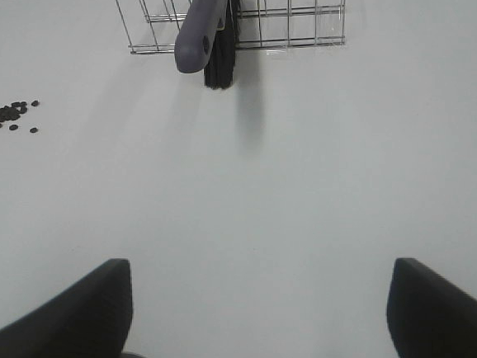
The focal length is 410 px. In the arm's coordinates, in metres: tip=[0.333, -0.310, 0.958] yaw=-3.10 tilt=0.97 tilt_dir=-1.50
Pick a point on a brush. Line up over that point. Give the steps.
Brush: pixel (206, 34)
Where the gripper would land: below the picture
Offset right in the picture ≈ -0.047 m
Offset up in the picture ≈ 0.270 m
Picture right, in the arm's axes = (cos(yaw), sin(yaw)) = (cos(-3.10), sin(-3.10)) = (-0.999, -0.042)
Picture up, in the arm's axes = (-sin(yaw), cos(yaw)) = (0.042, -0.999)
Move = offset right * picture right + offset up * picture up = -0.047 * (-0.999, -0.042) + 0.270 * (0.042, -0.999) = (0.058, -0.268) m
Goal = tip + move = (0.333, -0.310) + (0.058, -0.268) = (0.391, -0.578) m
Distance to move = sqrt(0.058^2 + (-0.268)^2) = 0.274 m
Lined up before the move (within 0.02 m)? 0.274 >= 0.02, so no
